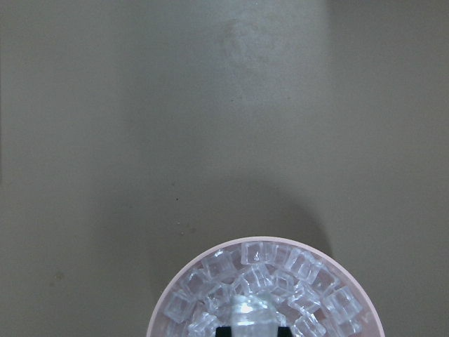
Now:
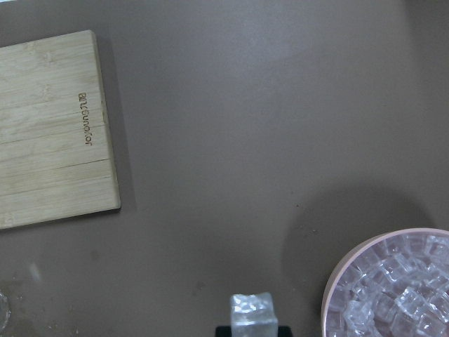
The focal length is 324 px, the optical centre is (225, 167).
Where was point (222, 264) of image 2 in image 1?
[86, 254]
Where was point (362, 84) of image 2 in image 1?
[267, 72]
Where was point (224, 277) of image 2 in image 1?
[86, 269]
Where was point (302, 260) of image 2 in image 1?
[174, 260]
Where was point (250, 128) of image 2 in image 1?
[138, 106]
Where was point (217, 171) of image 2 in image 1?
[94, 151]
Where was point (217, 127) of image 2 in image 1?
[102, 102]
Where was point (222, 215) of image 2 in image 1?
[93, 200]
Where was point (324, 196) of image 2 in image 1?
[208, 192]
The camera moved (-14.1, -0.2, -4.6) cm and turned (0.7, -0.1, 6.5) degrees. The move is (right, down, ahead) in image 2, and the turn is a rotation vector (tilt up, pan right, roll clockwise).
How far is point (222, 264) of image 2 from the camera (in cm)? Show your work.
In image 1: (86, 254)
Lens distortion: small
Without the rotation = (86, 254) rotated by (-0.7, 0.1, -6.5) degrees = (97, 273)
Shift in x = 97 - 222 = -125 px
Pixels from centre = 97 - 225 = -128 px
Depth = (focal length * move right - pixels from centre * move ahead) / shift = (324 * (-14.1) - (-128) * (-4.6)) / (-125) = (-4568.4 - 588.8) / (-125) = -5157.2 / (-125) = 41.3 cm
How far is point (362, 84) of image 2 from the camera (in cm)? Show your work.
In image 1: (267, 72)
Lens distortion: small
Without the rotation = (267, 72) rotated by (-0.7, 0.1, -6.5) degrees = (257, 72)
Shift in x = 257 - 362 = -105 px
Pixels from centre = 257 - 225 = 32 px
Depth = (focal length * move right - pixels from centre * move ahead) / shift = (324 * (-14.1) - 32 * (-4.6)) / (-105) = (-4568.4 - (-147.2)) / (-105) = -4421.2 / (-105) = 42.1 cm
